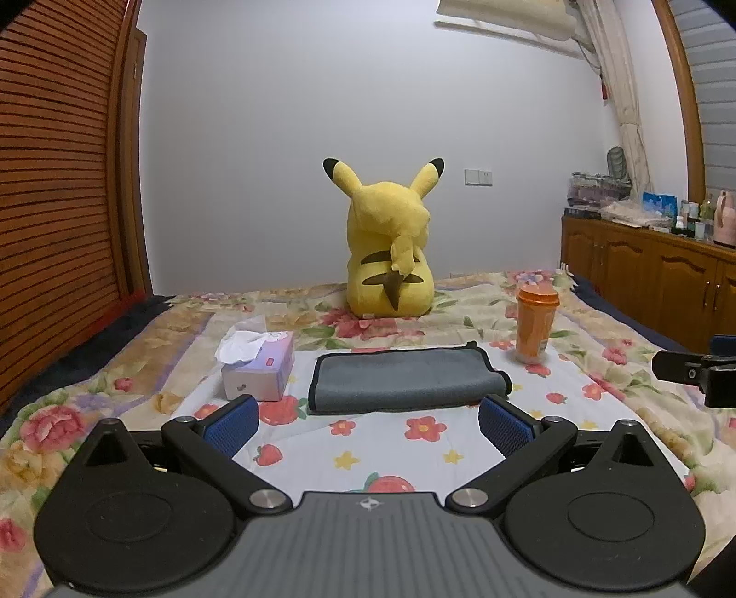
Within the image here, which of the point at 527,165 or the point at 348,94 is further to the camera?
the point at 527,165

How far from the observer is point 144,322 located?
0.769 m

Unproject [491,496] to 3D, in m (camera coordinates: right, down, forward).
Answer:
(0.024, 0.036, 0.060)

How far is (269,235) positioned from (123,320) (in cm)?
115.5

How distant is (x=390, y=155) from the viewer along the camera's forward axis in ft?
5.585

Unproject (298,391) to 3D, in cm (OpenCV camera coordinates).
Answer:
(-11.5, 11.5, 52.6)

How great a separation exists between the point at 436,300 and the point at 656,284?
1.097m

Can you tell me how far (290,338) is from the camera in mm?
598

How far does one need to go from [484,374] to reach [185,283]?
1.858 meters

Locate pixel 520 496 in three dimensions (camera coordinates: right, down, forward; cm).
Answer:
(3.0, 3.6, 5.8)

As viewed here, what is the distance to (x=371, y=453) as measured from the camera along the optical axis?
1.273ft

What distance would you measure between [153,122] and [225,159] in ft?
1.911

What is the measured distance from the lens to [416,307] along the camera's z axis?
0.874 m

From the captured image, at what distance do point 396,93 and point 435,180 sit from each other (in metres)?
1.032

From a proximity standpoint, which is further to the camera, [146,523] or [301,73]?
[301,73]

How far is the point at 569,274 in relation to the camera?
1.142 meters

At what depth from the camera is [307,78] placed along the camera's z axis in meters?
1.505

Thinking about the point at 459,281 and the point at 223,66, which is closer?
the point at 459,281

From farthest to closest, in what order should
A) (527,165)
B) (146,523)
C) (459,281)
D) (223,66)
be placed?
1. (527,165)
2. (223,66)
3. (459,281)
4. (146,523)

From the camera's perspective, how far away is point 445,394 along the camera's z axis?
0.479 meters

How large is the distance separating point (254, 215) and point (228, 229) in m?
0.171

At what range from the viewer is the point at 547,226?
1.886 meters

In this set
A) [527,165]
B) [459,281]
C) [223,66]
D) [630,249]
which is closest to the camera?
[459,281]
